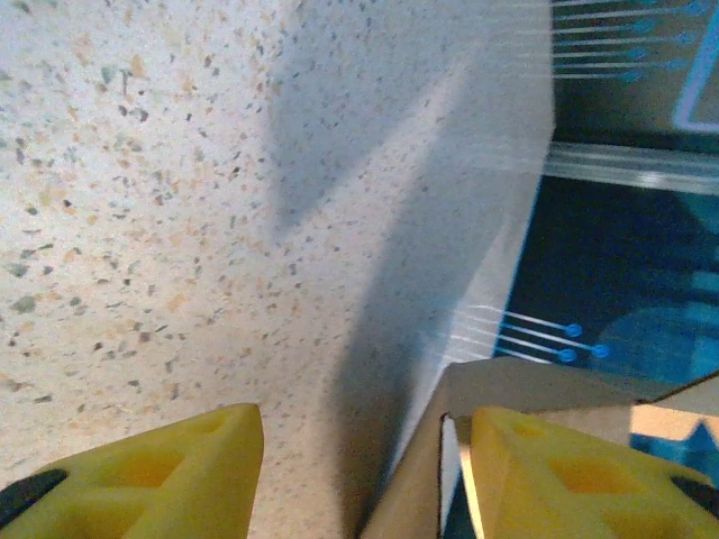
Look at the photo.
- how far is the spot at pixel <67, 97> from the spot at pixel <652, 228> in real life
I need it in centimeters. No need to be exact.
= 71
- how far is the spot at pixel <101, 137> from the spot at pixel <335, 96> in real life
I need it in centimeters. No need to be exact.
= 9
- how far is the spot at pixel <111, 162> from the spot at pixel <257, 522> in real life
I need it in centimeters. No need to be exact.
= 15
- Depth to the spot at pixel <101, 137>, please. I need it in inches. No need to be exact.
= 3
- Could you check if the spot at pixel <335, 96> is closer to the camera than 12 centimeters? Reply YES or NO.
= NO
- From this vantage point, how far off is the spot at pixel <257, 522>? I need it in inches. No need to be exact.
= 7
